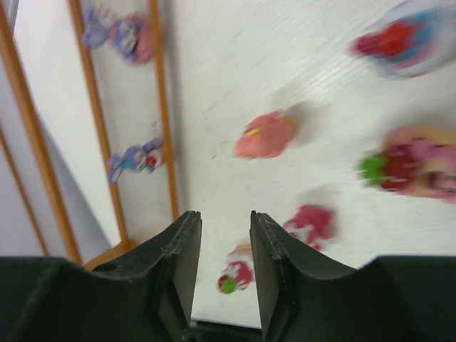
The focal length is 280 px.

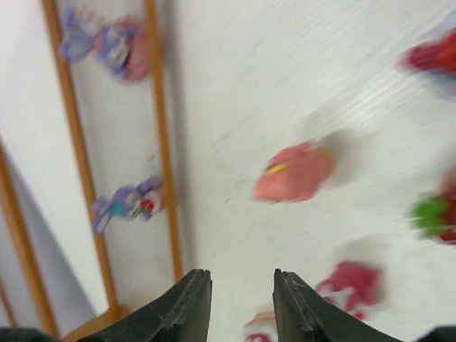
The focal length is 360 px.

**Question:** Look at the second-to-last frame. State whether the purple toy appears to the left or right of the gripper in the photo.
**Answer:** Left.

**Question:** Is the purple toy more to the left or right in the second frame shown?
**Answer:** Left.

